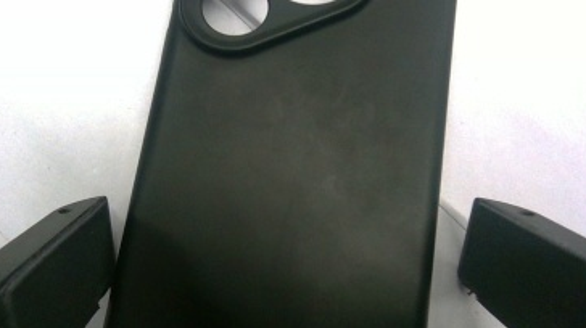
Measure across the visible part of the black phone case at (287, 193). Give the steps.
Real size: about 7.3 cm
Edge pixels: (137, 180), (437, 206)
Size in the image = sqrt((437 - 137)^2 + (206 - 180)^2) = 301 px
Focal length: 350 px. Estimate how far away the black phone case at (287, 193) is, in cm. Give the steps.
Distance from the camera = focal length * real size / size in the image = 350 * 7.3 / 301 = 8.5 cm
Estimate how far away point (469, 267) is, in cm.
7.9
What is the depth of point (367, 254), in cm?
8.2
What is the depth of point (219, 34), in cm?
8.9
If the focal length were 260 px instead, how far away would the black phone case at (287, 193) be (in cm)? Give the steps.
Distance from the camera = focal length * real size / size in the image = 260 * 7.3 / 301 = 6.3 cm
